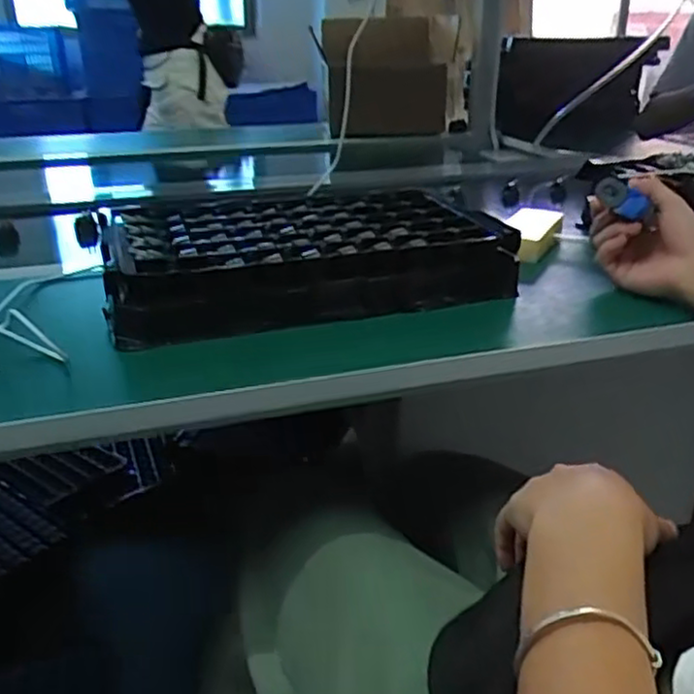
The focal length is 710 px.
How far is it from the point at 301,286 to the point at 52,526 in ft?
3.25

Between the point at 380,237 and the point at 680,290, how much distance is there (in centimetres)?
27.1

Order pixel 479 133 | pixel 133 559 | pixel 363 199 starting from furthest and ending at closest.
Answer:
pixel 479 133 → pixel 133 559 → pixel 363 199

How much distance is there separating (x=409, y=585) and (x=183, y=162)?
117.9 centimetres

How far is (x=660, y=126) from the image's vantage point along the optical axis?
1.34 m

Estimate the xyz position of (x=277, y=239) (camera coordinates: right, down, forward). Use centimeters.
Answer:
(-6.3, -9.8, 64.0)

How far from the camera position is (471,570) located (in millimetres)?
669

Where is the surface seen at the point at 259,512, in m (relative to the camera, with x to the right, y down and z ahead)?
(-0.181, 0.342, 1.465)

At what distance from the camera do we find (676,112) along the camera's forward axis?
1309 mm

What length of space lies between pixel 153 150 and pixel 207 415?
40.23 inches

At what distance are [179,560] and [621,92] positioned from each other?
138.0 centimetres

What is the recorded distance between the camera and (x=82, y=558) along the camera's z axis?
1.33m

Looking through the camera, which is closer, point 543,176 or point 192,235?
point 192,235

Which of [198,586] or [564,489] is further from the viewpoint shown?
[198,586]

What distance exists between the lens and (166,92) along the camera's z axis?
6.744ft

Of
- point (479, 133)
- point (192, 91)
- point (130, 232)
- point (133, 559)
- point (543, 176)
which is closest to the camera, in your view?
point (130, 232)

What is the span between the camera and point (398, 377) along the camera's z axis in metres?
0.53

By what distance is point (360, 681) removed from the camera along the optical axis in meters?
0.43

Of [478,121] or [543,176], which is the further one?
[478,121]

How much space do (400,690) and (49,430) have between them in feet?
0.91

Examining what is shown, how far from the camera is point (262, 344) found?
0.58 metres

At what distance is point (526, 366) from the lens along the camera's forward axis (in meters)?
0.57

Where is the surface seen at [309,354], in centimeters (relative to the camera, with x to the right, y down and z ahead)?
(-3.1, 0.6, 58.4)
